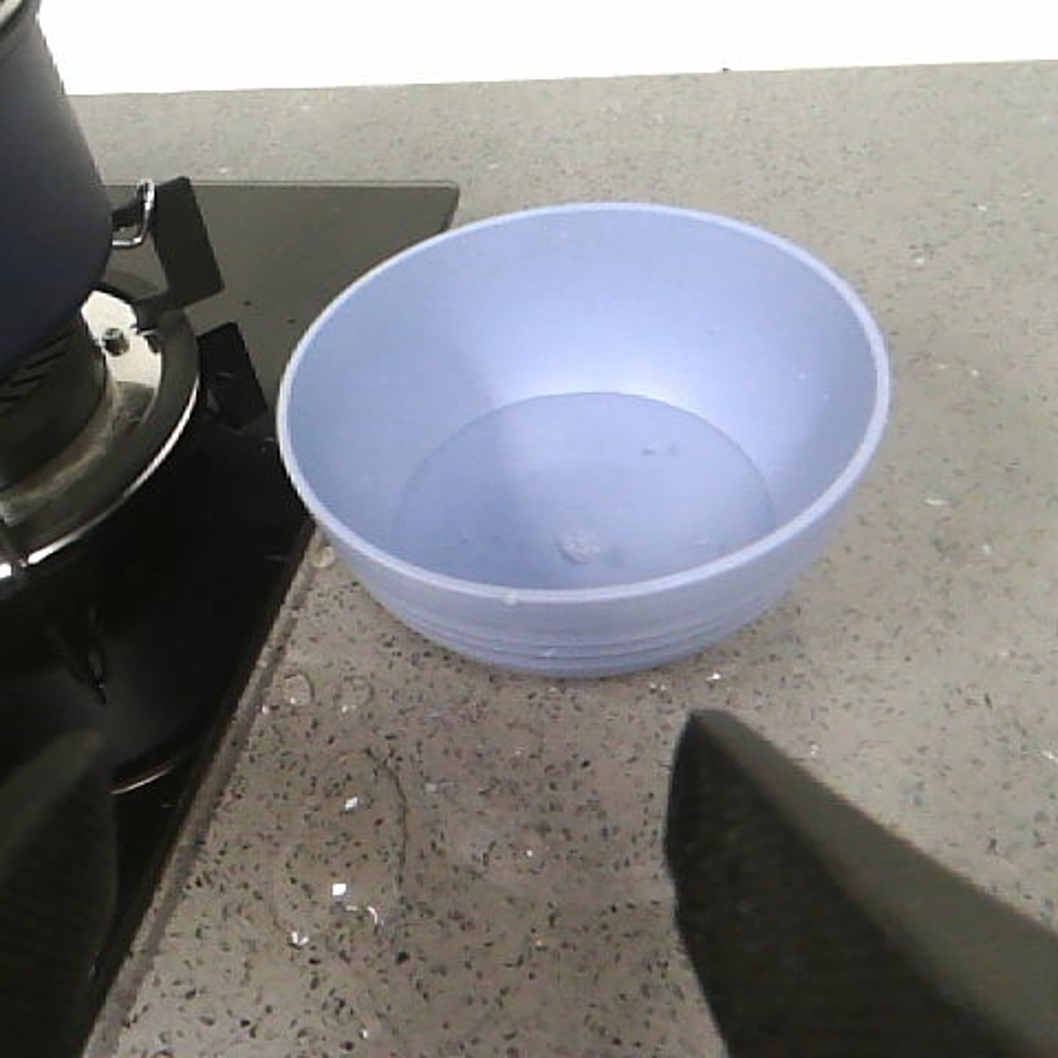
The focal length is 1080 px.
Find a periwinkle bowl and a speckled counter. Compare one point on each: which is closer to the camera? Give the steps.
Periwinkle bowl: at (587, 422), depth ≈ 33.6 cm
Speckled counter: at (521, 838), depth ≈ 26.2 cm
Comparison: 26.2 < 33.6
Closer: speckled counter
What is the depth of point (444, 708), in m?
0.291
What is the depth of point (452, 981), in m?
0.242
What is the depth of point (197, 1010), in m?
0.248
